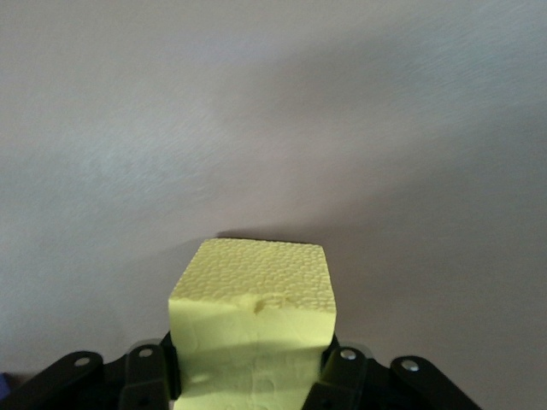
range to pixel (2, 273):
0.192 meters
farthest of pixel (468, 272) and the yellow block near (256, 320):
pixel (468, 272)
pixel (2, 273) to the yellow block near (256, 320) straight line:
0.171 meters
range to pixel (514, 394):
0.195 meters
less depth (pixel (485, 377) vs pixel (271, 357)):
pixel (271, 357)
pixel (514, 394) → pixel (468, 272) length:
0.087 meters
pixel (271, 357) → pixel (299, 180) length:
0.085 meters
